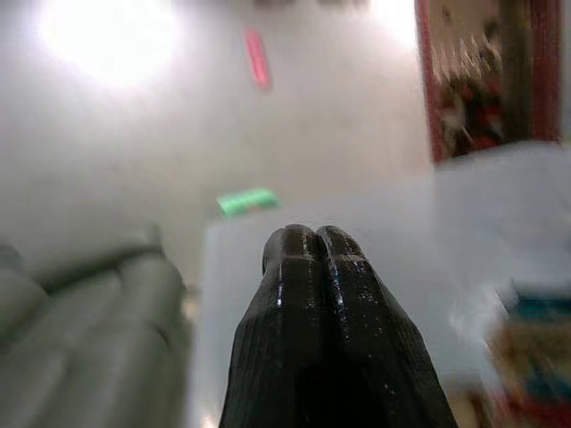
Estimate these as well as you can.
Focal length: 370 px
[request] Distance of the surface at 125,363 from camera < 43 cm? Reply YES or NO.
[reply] NO
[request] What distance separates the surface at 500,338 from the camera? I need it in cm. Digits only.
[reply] 23.5
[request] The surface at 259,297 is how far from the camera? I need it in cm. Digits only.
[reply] 7.0
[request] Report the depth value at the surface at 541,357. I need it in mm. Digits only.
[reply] 200
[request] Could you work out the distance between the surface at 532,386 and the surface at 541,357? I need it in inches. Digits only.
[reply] 1.0
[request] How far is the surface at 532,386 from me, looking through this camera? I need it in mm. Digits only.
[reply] 183
